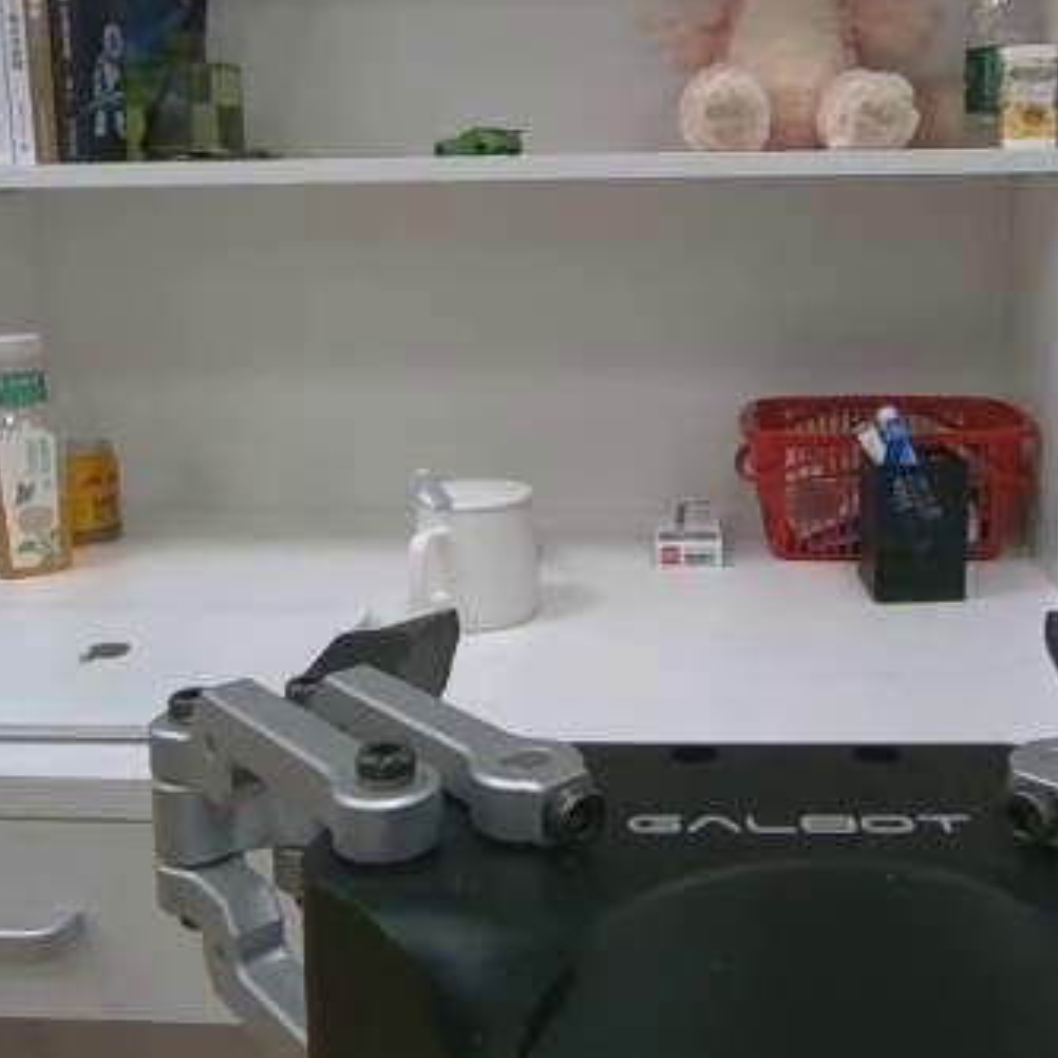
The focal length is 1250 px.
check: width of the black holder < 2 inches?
no
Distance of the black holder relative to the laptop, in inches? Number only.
25
